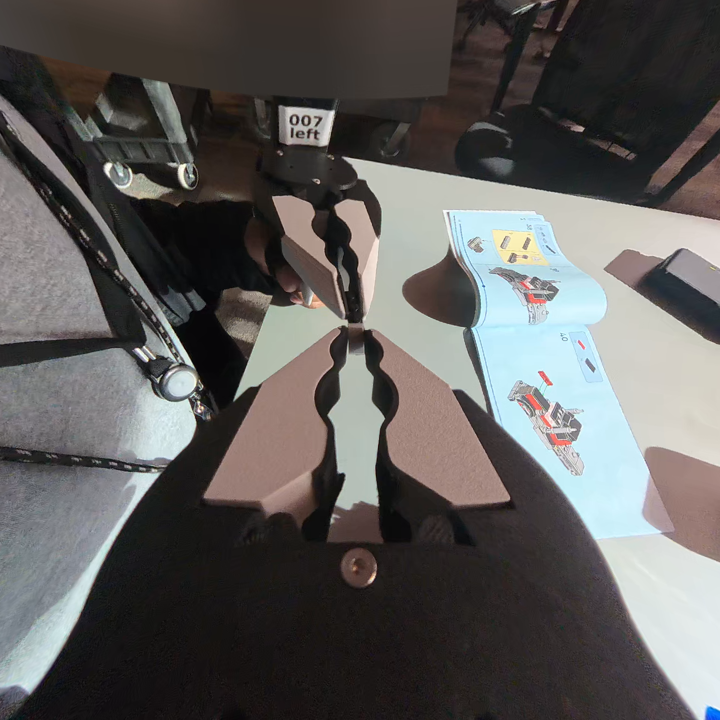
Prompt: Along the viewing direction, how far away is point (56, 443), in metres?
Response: 0.172 metres

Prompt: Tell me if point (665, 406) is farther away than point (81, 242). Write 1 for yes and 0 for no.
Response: 1

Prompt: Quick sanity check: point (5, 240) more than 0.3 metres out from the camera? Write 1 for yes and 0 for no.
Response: 0

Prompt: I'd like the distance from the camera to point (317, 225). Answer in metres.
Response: 0.236 metres

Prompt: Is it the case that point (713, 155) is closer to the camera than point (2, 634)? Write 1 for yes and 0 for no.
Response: 0

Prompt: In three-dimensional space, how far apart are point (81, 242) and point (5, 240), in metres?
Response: 0.042 metres

